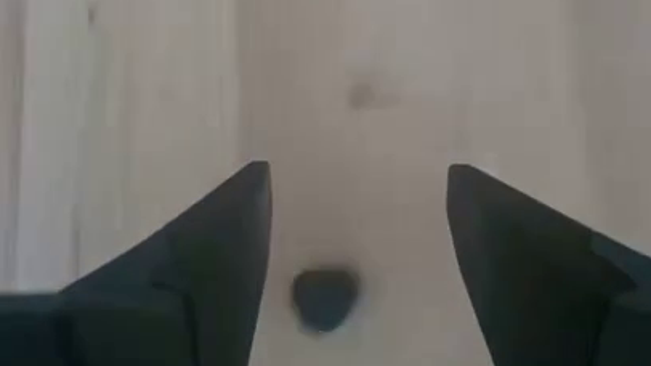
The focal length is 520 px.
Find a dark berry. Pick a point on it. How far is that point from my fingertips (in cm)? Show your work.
Where the fingertips would meet: pixel (367, 195), depth ≈ 10.9 cm
Dark berry: pixel (323, 299), depth ≈ 20.1 cm
Forward = object depth − fingertip depth = 20.1 − 10.9 = 9.2 cm
Right of the fingertips ≈ -0.8 cm
Down from the fingertips ≈ 5.6 cm
Straight-line distance = √(forward² + right² + down²) = √(9.2² + (-0.8)² + 5.6²) = 10.8 cm
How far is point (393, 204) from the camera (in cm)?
21.4
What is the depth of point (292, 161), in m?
0.219
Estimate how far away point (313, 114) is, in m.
0.221
